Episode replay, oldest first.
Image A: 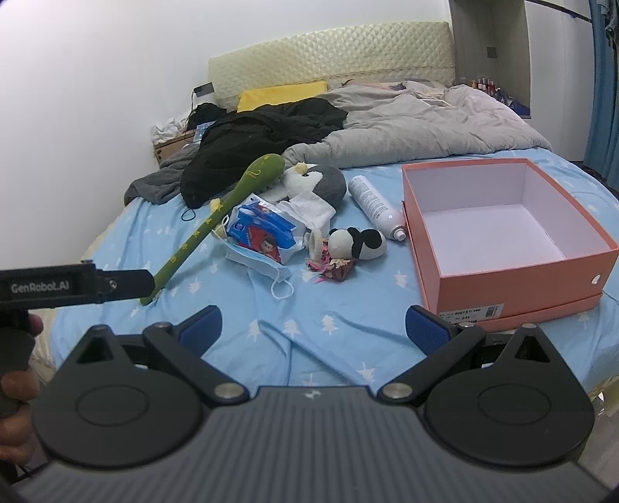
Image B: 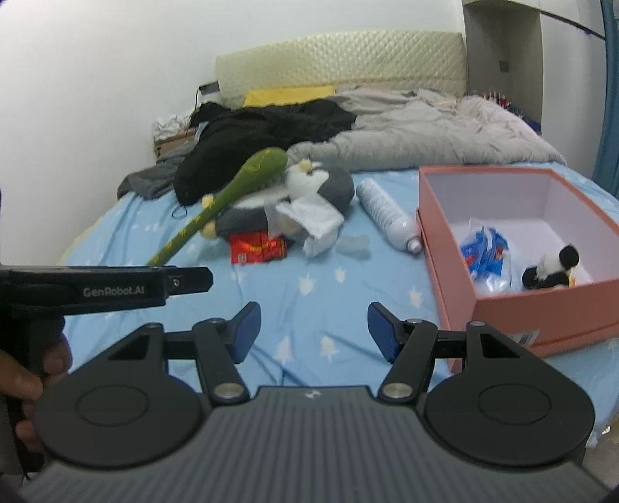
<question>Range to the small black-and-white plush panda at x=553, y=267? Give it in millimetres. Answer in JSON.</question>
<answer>{"value_mm": 277}</answer>
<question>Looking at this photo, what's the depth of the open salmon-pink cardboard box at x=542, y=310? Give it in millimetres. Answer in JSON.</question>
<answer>{"value_mm": 205}</answer>
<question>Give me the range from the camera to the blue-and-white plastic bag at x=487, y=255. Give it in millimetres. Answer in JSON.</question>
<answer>{"value_mm": 358}</answer>
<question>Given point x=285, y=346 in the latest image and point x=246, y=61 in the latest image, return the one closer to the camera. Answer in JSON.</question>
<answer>{"value": "point x=285, y=346 in the latest image"}</answer>
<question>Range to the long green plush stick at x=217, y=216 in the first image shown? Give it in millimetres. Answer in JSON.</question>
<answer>{"value_mm": 579}</answer>
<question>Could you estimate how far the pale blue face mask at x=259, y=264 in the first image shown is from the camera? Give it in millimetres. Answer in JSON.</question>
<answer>{"value_mm": 529}</answer>
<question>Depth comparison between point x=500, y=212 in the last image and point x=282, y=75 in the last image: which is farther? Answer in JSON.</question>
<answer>{"value": "point x=282, y=75 in the last image"}</answer>
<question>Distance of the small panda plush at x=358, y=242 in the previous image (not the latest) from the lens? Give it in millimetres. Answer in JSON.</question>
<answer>{"value_mm": 498}</answer>
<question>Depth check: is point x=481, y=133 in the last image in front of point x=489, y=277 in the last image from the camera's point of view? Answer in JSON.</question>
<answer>{"value": false}</answer>
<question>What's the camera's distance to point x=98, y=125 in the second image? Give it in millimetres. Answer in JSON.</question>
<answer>{"value_mm": 1231}</answer>
